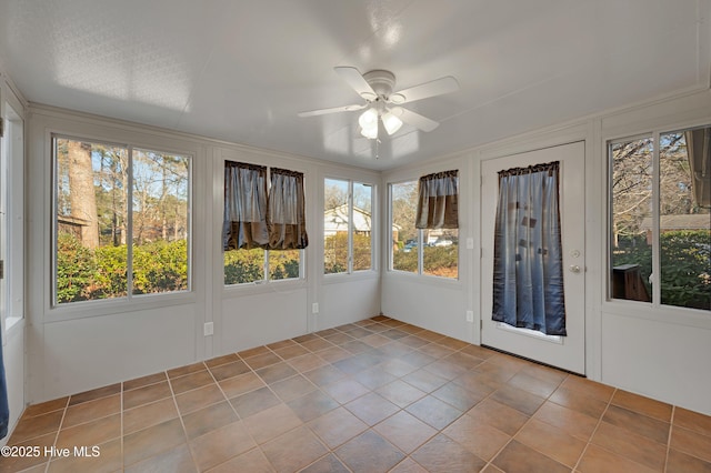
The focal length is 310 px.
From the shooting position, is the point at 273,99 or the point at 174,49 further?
the point at 273,99

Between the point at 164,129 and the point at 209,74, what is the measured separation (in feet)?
4.28

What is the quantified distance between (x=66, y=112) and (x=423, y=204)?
12.1 ft

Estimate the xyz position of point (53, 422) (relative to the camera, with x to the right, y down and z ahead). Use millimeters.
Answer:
(-2105, 1299, 2131)

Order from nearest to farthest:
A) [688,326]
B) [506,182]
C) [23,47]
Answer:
1. [23,47]
2. [688,326]
3. [506,182]

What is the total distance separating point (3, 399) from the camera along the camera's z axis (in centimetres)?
150

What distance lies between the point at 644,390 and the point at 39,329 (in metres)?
4.78

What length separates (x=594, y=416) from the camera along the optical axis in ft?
7.11

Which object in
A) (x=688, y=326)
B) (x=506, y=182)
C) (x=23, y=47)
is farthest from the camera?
(x=506, y=182)

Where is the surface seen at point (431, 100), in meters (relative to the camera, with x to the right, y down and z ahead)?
(0.57, -1.02, 2.29)

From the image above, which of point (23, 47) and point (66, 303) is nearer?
point (23, 47)

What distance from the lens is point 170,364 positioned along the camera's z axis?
2945mm

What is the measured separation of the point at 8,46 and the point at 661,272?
4481 mm

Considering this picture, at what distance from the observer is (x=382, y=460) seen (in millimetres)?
1779

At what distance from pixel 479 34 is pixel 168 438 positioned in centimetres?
299

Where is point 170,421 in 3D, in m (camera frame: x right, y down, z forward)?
(-1.30, 1.30, 2.14)

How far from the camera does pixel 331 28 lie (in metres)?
1.49

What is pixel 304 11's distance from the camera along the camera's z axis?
4.52 feet

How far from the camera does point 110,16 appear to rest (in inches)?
55.9

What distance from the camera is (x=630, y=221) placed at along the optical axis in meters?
2.52

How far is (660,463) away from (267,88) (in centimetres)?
333

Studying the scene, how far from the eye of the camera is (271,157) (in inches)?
143
